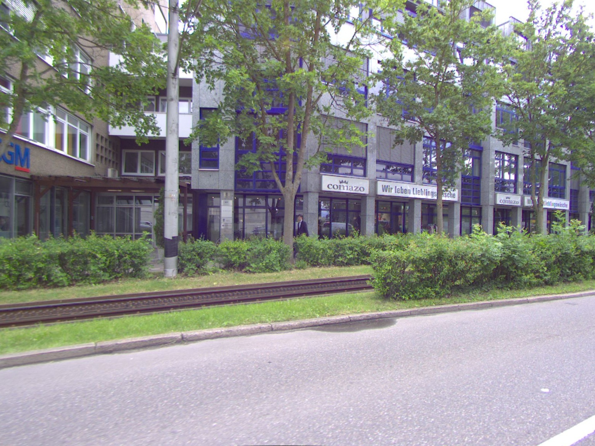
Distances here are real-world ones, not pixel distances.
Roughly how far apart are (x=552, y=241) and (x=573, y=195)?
30334 mm

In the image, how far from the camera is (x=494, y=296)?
8.19m

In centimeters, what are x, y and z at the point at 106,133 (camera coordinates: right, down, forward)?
(-1097, -494, 2065)

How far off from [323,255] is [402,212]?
1441 centimetres

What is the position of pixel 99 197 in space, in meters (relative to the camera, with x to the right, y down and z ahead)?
(-11.06, -1.34, 20.04)

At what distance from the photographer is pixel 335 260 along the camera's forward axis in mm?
12602

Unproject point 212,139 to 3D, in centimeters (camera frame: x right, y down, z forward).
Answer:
(-283, -269, 1214)

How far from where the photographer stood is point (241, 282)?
9282 mm

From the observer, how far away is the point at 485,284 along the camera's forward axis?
348 inches

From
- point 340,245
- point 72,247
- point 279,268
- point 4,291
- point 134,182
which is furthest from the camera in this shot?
point 134,182

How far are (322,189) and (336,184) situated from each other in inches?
30.9

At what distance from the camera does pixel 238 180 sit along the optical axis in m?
17.8

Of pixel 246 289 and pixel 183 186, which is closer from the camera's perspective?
pixel 246 289

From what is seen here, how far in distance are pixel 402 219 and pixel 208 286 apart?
18.8 meters

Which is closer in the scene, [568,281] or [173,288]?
[173,288]

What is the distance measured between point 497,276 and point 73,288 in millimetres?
10033

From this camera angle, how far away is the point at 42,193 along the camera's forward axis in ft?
49.0

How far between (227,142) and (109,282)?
1001cm

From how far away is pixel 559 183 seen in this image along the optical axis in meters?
31.8

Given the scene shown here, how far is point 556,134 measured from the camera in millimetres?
21566

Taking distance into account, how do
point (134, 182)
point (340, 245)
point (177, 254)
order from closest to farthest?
point (177, 254) → point (340, 245) → point (134, 182)

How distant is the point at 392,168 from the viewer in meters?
20.7
